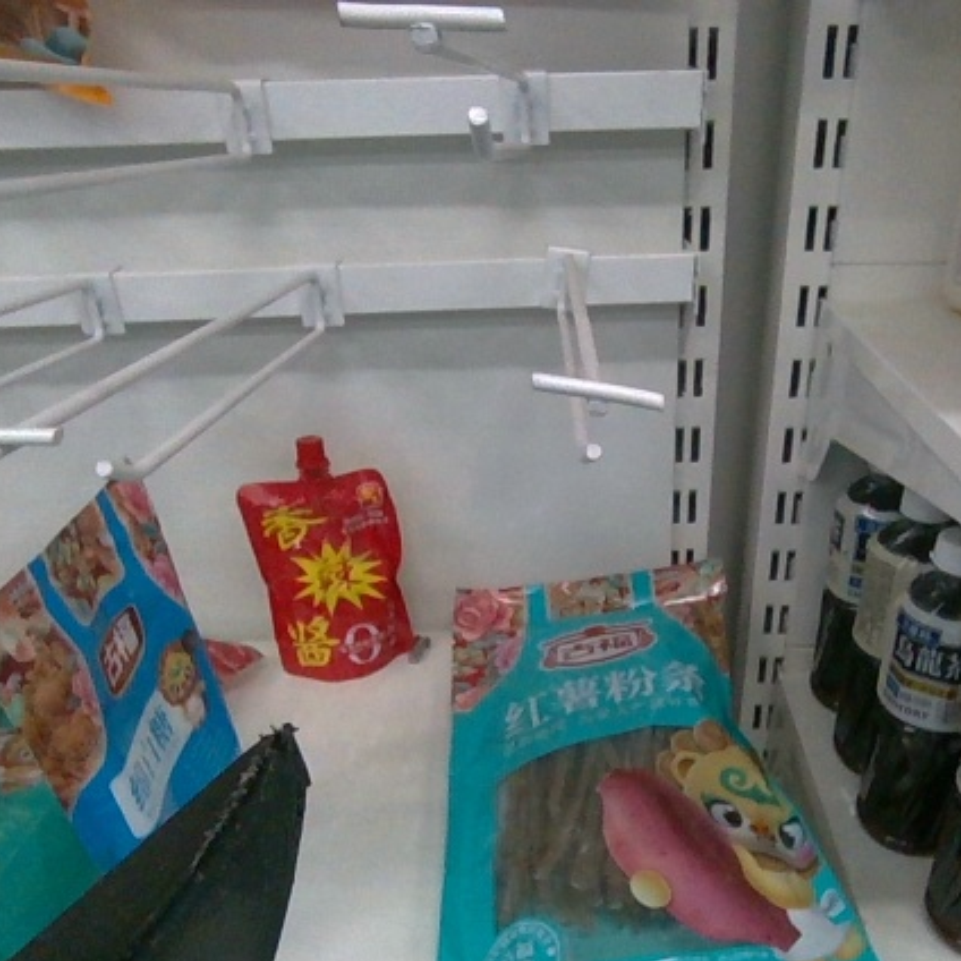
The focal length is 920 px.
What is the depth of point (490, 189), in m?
0.55
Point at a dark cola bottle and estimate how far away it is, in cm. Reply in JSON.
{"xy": [864, 511], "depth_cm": 60.6}
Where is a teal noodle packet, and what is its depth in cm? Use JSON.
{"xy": [651, 928], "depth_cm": 40.5}
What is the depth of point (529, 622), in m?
0.65
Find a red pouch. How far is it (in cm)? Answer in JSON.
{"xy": [325, 538], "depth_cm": 60.1}
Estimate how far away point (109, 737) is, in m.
0.37
